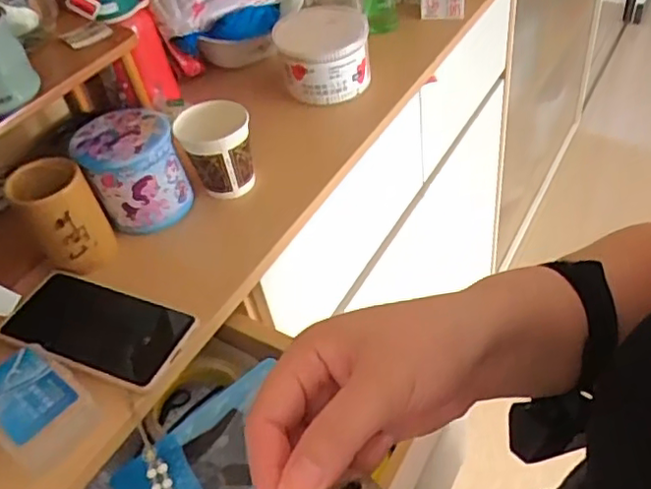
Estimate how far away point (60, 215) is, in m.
0.549
